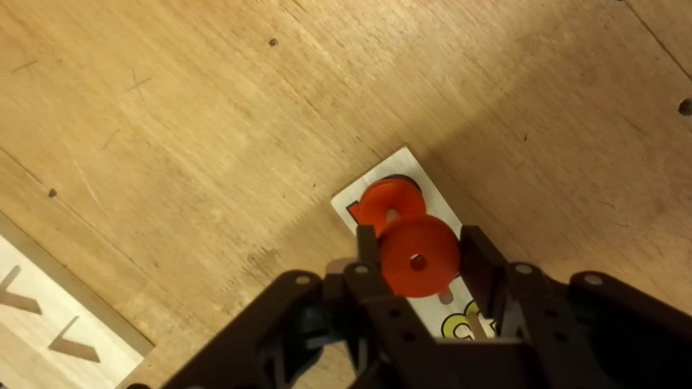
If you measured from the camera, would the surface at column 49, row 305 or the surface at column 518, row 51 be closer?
surface at column 518, row 51
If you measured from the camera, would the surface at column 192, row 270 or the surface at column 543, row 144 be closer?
surface at column 543, row 144
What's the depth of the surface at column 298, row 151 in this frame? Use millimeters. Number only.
231
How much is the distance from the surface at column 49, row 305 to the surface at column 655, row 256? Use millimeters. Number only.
373
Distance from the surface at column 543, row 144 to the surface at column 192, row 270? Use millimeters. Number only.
224
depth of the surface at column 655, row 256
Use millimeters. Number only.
231
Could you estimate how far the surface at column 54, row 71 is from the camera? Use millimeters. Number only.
230
